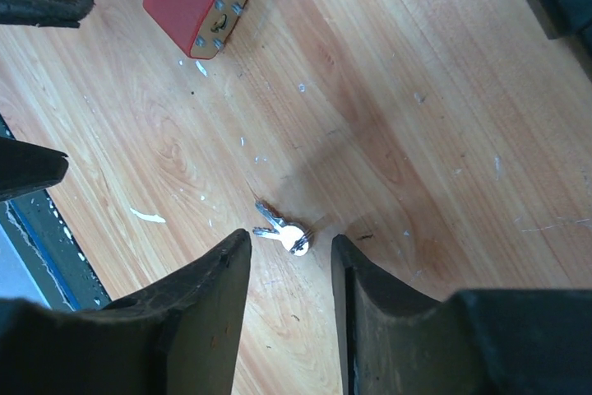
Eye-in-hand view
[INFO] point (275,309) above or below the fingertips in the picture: below
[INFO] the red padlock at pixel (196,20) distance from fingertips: 9cm
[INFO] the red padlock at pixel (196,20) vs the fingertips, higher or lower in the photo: higher
